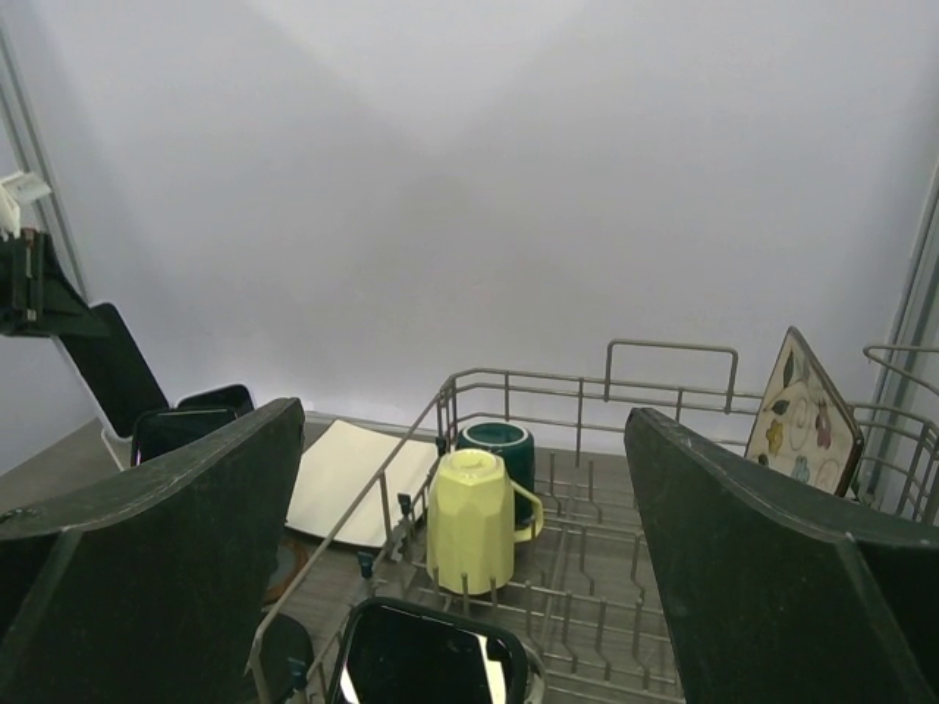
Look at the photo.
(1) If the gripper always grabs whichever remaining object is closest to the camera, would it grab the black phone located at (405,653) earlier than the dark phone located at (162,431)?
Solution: Yes.
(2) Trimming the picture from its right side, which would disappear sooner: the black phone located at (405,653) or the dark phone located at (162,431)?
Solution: The black phone.
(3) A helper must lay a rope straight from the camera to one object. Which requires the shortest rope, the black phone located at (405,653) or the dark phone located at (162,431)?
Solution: The black phone.
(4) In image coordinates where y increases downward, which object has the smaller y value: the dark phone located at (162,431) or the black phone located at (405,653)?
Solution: The dark phone.
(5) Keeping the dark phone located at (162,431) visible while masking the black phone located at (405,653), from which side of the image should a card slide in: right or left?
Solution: Right.
